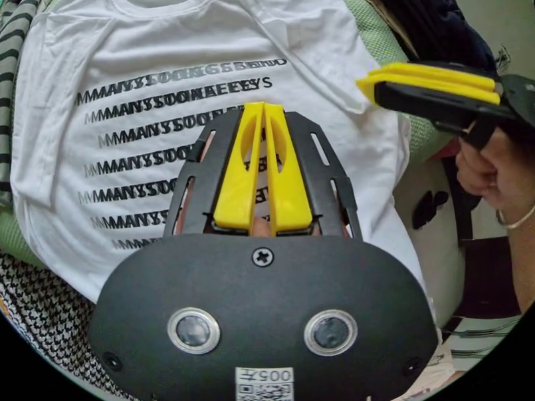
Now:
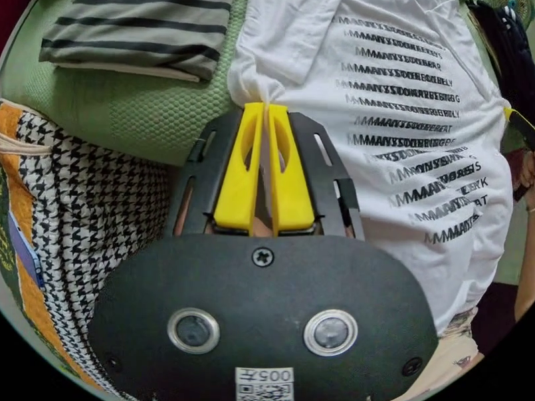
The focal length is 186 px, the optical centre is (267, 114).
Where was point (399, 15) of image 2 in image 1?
[187, 42]
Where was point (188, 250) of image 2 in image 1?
on the gripper
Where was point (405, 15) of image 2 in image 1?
[203, 36]
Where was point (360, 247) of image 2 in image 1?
on the gripper
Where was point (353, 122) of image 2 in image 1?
[108, 244]
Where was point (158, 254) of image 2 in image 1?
on the gripper
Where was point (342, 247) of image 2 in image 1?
on the gripper
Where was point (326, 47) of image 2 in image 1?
[67, 151]
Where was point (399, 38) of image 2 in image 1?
[169, 89]
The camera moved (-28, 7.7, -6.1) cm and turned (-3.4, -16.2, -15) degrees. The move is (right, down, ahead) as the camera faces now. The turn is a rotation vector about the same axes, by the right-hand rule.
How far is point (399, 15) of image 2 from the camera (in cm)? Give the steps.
In image 1: (187, 42)
Lens distortion: too large to triangulate
Estimated depth ~ 28.9 cm
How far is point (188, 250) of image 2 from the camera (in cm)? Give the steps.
In image 1: it moves with the camera, so can't triangulate
Estimated depth ~ 4.7 cm
